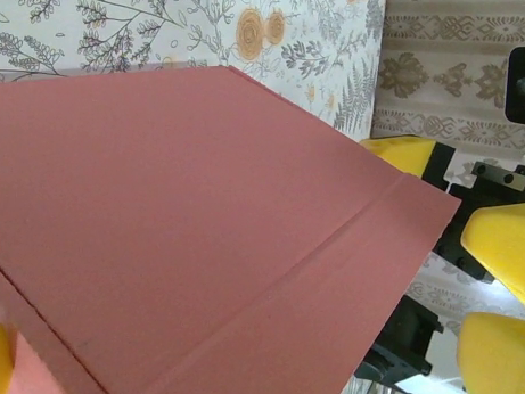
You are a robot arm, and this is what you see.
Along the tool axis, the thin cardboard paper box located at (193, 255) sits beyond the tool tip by one inch.
